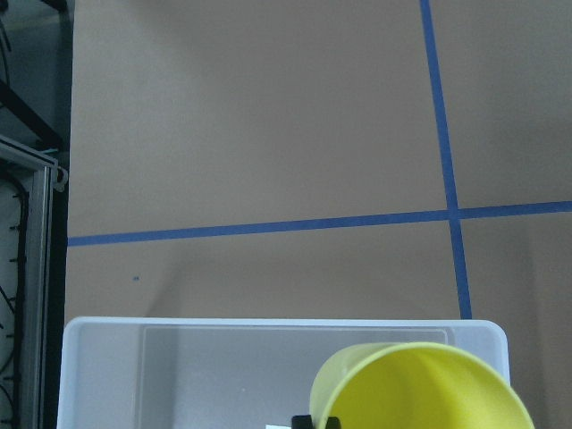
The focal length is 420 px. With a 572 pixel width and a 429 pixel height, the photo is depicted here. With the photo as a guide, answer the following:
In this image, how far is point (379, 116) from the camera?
42.1cm

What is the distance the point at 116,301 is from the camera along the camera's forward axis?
42.7 centimetres

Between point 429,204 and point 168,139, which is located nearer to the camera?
point 429,204

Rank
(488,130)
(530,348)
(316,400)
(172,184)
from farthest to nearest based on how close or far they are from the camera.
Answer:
(172,184)
(488,130)
(530,348)
(316,400)

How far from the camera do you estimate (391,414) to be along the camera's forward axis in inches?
9.45

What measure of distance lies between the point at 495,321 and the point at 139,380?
0.339 m

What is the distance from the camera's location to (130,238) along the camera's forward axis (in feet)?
1.433

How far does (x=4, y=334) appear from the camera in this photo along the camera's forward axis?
121.4 cm

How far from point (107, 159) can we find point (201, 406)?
0.276 metres

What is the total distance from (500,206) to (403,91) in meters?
0.147

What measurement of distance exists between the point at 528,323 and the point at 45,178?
1.348m

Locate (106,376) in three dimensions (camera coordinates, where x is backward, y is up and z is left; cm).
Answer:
(-36.8, -14.2, 15.9)

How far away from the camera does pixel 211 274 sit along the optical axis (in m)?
0.418

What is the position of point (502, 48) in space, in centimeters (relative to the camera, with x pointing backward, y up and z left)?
(-41.5, 16.8, -21.6)

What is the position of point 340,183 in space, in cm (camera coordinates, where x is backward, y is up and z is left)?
(-41.5, 3.3, -5.3)

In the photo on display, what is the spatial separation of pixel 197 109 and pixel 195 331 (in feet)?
0.764

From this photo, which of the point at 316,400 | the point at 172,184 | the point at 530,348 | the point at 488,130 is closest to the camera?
the point at 316,400

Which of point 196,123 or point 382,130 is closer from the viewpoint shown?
point 382,130

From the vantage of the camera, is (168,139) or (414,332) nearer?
(414,332)

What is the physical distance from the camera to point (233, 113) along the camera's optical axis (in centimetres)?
44.4

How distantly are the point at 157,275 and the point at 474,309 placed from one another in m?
0.306

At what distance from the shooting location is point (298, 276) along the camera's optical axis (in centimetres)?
40.5

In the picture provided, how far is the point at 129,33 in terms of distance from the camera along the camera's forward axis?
1.577ft
